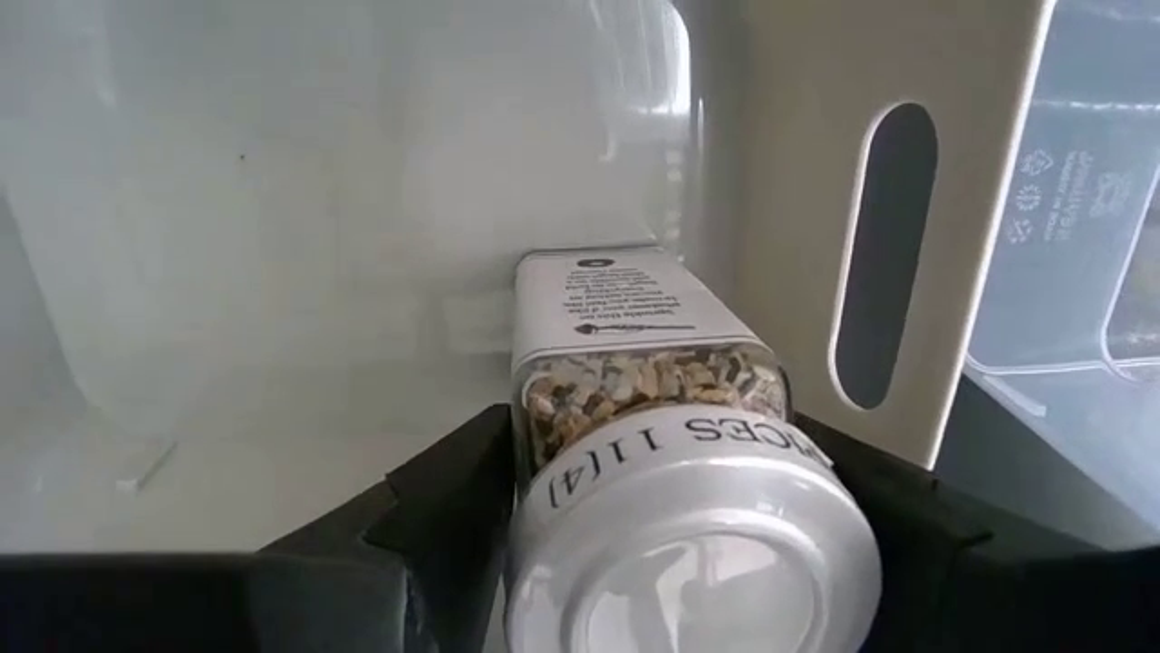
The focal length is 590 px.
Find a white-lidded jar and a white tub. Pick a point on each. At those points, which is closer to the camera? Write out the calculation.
White-lidded jar: pixel (664, 463), depth ~ 6.7 cm
White tub: pixel (272, 254), depth ~ 14.8 cm
Depths: 6.7 < 14.8
Closer to the camera: white-lidded jar
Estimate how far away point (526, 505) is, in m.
0.07
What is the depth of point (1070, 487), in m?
0.22
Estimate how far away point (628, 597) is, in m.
0.07
